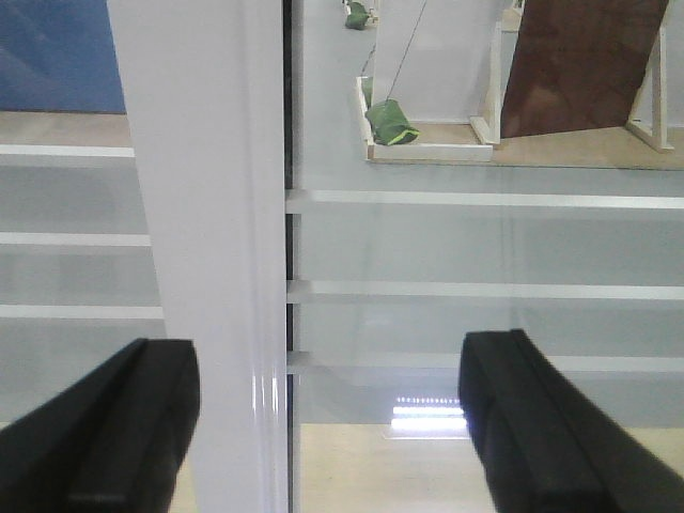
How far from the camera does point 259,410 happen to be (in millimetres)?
390

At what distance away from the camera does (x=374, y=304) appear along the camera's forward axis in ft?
1.15

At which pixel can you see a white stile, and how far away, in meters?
(213,213), 0.308 meters

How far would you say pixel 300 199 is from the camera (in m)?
0.32

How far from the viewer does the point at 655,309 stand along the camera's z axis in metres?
0.34

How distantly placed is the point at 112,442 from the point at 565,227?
12.63 inches

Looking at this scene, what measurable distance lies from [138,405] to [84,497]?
0.02 meters

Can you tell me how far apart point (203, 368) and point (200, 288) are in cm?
6.7

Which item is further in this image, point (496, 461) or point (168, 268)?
point (168, 268)

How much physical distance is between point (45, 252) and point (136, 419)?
0.32m

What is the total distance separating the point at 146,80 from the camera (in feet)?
0.88

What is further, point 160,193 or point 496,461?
point 160,193

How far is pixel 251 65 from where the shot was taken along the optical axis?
26.6cm

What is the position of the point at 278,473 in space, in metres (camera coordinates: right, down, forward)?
(-0.041, 0.191, 0.427)

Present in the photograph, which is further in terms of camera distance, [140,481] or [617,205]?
[617,205]

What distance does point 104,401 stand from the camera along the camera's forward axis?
0.288ft

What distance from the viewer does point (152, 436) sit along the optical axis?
84 mm

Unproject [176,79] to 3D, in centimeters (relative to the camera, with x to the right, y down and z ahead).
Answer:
(-7.7, -7.9, 26.9)
